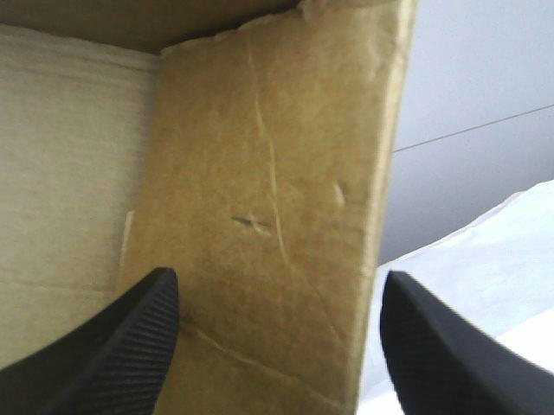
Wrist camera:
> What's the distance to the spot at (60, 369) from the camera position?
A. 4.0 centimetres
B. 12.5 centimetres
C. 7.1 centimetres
C
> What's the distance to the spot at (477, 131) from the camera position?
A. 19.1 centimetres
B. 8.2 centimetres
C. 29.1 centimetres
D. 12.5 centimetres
C
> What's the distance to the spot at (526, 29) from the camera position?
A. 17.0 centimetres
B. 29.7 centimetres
B
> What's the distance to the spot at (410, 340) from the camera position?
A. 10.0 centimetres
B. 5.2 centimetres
A
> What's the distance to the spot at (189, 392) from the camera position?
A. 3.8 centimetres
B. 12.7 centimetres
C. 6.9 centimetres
B
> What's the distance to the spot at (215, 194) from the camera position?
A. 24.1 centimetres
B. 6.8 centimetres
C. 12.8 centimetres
C
